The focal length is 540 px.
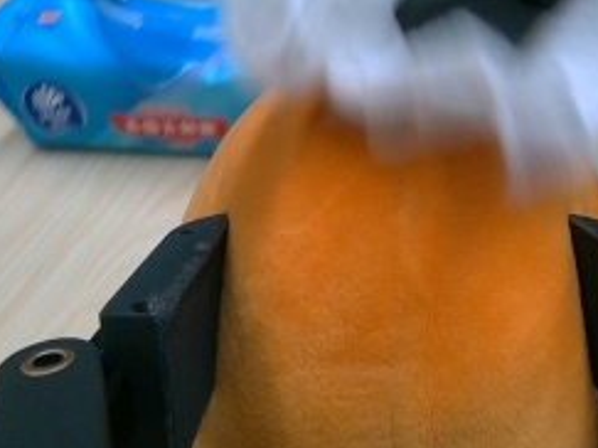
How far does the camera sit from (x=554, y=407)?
0.073 metres

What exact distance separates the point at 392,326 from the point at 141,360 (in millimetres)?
34

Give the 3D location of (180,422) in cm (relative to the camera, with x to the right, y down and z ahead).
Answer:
(-1.6, 2.7, 7.4)

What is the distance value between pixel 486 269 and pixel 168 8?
0.246 meters

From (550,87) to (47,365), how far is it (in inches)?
3.22

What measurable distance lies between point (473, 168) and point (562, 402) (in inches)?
1.45

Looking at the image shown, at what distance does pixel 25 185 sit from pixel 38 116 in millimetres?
36

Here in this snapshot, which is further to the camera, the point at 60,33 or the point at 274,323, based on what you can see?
the point at 60,33

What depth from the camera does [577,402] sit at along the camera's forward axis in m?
0.076

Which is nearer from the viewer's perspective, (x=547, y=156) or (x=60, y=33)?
(x=547, y=156)

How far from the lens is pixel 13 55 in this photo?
269 mm

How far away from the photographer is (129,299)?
0.071 meters

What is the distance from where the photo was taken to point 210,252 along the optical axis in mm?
83

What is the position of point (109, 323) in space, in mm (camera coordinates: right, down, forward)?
(-23, 12, 68)

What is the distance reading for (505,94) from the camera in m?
0.082

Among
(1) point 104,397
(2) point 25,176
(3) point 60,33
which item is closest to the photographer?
(1) point 104,397

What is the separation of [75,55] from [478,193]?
0.237m

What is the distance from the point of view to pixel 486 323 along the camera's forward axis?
0.244 feet

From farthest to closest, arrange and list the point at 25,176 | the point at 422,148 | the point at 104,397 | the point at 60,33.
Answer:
1. the point at 25,176
2. the point at 60,33
3. the point at 422,148
4. the point at 104,397

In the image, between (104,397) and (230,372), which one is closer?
(104,397)

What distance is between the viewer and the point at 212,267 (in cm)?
8.4

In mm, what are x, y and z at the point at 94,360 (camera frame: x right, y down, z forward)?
(-24, 16, 67)

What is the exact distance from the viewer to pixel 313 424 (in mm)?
74
